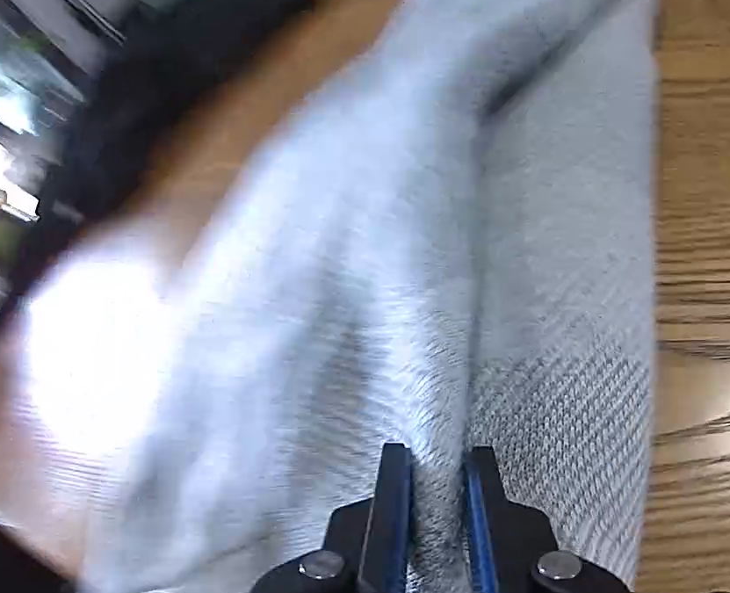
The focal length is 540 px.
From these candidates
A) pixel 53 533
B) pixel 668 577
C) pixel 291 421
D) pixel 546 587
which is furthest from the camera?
pixel 53 533

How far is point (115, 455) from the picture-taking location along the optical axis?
31.7cm

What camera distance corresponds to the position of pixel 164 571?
0.668 feet

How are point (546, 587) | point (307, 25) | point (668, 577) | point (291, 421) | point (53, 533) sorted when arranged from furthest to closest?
point (307, 25)
point (53, 533)
point (291, 421)
point (668, 577)
point (546, 587)

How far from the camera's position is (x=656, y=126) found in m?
0.224

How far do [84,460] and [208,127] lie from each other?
0.335 meters

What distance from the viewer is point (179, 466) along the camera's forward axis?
0.221 m

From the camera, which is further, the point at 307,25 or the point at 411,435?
the point at 307,25

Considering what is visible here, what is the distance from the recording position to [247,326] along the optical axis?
0.219 meters

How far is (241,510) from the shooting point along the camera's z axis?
19.1 centimetres

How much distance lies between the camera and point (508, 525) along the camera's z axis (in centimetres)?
9.3

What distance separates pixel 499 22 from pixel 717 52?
12.5 centimetres

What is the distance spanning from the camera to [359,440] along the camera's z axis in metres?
0.164

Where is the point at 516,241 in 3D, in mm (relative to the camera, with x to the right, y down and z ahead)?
(54, -20, 188)

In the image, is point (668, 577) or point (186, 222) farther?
point (186, 222)

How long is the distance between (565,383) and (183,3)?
2.441ft

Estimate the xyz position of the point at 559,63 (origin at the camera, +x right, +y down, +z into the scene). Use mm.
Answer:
(92, -116, 236)

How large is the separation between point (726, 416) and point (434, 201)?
12.8 centimetres

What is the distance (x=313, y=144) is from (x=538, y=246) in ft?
0.409

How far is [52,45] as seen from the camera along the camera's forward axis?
2.447m

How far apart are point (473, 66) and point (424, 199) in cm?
8.4

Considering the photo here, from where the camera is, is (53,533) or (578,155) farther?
(53,533)

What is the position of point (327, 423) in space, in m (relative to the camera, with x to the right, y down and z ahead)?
(-0.013, 0.042, 0.176)
